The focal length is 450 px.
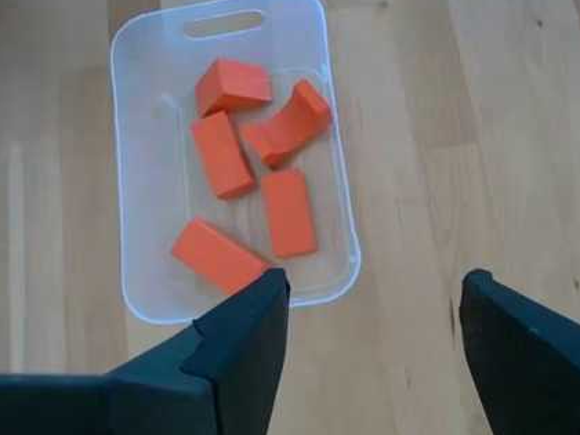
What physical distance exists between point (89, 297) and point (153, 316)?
12.1 cm

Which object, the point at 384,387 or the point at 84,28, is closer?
the point at 384,387

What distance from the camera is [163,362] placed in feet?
0.21

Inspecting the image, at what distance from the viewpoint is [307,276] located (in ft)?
1.07

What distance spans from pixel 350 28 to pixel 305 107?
9.0cm

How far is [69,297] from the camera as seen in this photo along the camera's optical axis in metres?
0.36

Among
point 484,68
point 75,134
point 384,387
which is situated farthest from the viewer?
point 75,134

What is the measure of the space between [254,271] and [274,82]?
15.6cm

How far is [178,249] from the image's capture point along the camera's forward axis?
12.51 inches

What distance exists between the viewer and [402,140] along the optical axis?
33.4cm

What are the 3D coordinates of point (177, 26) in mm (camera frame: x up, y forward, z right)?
(128, 307, -75)

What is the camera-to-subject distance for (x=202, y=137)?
34.6 centimetres

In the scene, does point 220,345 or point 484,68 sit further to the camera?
point 484,68

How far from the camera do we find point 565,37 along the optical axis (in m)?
0.33

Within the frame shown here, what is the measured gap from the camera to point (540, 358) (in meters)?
0.07

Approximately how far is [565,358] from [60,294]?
372 mm

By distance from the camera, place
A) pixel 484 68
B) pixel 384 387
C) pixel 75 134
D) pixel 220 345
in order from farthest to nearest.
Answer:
pixel 75 134 → pixel 484 68 → pixel 384 387 → pixel 220 345

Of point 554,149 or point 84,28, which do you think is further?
point 84,28

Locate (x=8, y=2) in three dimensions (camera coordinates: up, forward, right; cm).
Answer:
(19.6, 42.8, -25.5)

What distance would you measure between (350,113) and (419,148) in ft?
0.20

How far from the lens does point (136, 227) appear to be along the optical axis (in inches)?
11.34

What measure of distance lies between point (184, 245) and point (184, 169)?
74 mm

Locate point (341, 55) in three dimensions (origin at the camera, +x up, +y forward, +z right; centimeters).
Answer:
(13.0, 35.7, 4.2)
